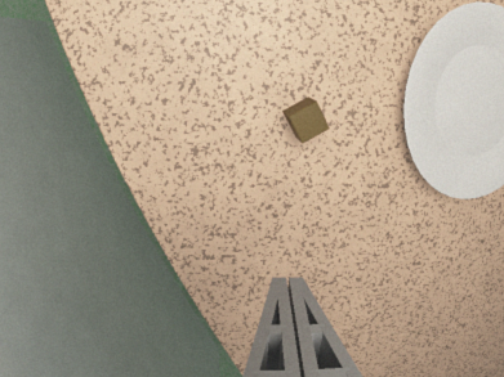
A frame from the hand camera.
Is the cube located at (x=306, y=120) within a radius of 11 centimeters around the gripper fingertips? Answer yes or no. no
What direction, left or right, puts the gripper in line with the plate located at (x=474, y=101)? right
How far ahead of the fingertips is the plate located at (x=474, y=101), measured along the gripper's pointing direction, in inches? 13
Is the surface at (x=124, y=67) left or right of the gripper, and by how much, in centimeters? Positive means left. 14
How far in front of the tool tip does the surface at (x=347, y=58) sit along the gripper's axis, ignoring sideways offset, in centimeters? 30
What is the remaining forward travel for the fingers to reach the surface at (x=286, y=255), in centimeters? 29
